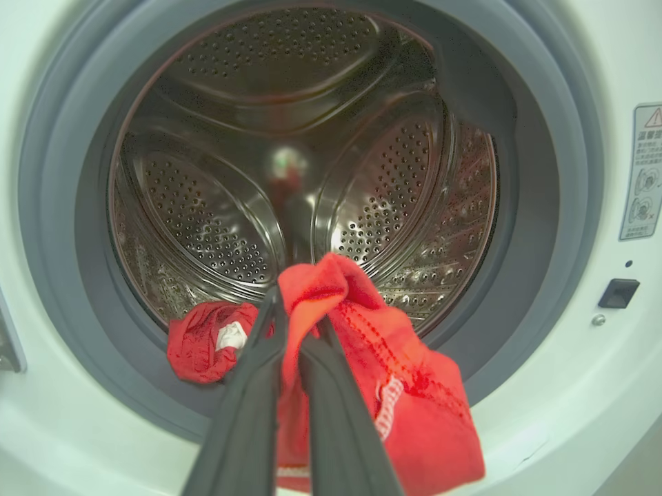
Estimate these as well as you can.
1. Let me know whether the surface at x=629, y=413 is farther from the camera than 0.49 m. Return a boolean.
false
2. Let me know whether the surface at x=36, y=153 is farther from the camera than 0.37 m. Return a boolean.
false
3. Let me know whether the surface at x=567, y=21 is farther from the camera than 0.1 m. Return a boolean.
true
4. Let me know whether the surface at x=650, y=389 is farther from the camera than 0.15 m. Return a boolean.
true
